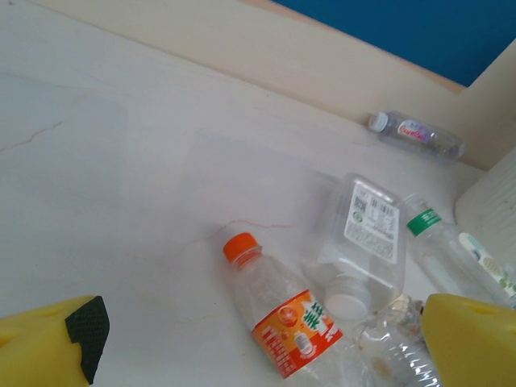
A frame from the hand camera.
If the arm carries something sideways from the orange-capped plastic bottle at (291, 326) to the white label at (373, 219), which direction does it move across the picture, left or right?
right
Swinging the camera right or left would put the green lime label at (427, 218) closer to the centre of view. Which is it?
right
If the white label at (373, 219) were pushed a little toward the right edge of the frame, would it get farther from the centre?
yes
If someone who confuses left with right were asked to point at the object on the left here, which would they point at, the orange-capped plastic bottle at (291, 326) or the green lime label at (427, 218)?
the green lime label
